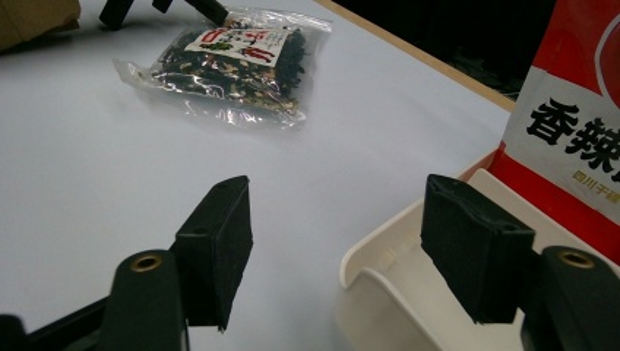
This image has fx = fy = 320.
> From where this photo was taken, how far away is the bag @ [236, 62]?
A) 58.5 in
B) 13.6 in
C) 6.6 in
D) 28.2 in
B) 13.6 in
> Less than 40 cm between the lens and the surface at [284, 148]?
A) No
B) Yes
B) Yes
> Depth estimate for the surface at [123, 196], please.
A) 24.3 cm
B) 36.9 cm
A) 24.3 cm
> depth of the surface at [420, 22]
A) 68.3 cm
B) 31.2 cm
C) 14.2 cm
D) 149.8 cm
D) 149.8 cm
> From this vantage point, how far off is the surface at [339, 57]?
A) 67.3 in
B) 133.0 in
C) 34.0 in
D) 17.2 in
D) 17.2 in
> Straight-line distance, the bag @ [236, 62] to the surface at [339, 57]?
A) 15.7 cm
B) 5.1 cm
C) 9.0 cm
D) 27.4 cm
A) 15.7 cm
